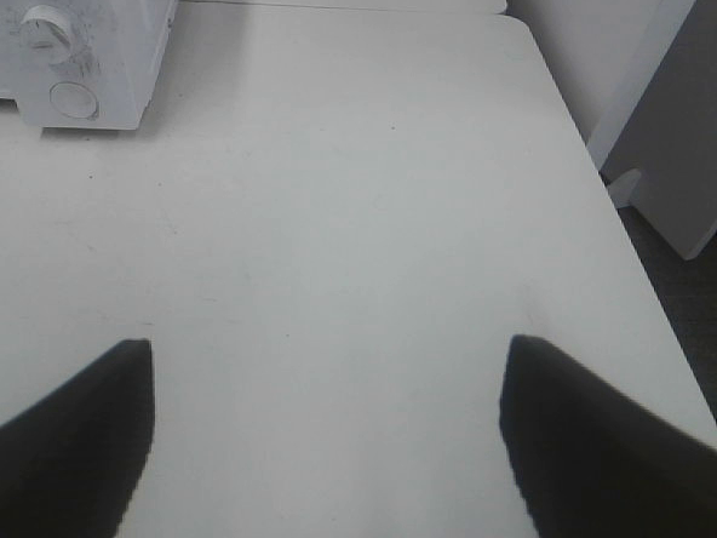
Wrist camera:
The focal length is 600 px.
the dials at (x=45, y=29) approach depth from the fingertips: 35.0 cm
lateral and vertical end effector move to the dials at (x=45, y=29): left: 19.1 cm and up: 4.6 cm
